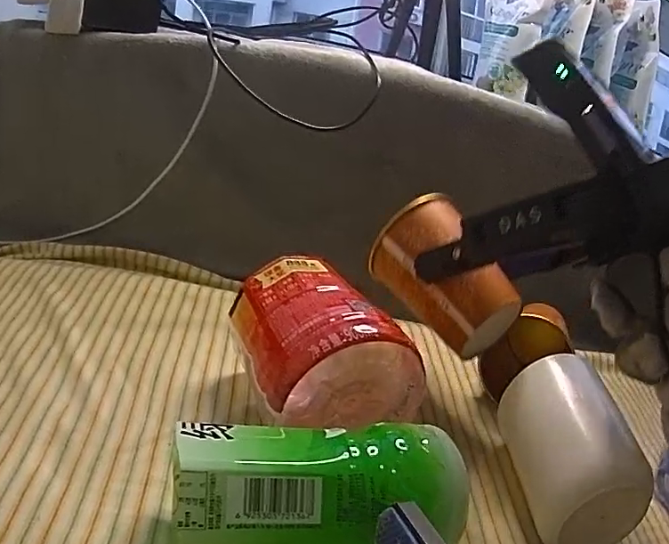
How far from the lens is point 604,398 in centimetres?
27.5

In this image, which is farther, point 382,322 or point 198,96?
point 198,96

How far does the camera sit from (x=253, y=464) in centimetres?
18.5

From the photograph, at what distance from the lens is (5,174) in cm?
41.6

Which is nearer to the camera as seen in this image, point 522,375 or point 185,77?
point 522,375

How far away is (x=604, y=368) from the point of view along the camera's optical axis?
46.2 centimetres

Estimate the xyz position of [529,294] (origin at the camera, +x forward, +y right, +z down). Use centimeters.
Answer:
(52.1, 19.6, 1.6)

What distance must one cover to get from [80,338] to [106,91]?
21.4 cm

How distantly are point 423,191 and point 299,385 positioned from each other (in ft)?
0.913

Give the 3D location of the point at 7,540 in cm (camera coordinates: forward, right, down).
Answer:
(17.3, -12.9, 10.9)

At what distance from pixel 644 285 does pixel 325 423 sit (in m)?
0.169

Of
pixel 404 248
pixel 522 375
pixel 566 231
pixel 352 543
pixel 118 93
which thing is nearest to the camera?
pixel 352 543

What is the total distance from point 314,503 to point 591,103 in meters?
0.209

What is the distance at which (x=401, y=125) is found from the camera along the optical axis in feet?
1.463

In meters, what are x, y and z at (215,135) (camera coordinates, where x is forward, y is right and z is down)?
(0.426, -0.091, -0.111)

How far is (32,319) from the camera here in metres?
0.323

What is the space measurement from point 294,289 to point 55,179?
0.895 ft

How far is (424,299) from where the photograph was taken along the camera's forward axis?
32.6cm

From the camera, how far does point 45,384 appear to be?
27.0 centimetres

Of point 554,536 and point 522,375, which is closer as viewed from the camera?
point 554,536

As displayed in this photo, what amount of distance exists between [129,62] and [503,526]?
41.7 centimetres

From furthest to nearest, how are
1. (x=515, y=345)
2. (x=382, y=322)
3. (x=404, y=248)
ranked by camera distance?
(x=515, y=345), (x=404, y=248), (x=382, y=322)

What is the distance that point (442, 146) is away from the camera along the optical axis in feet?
1.502
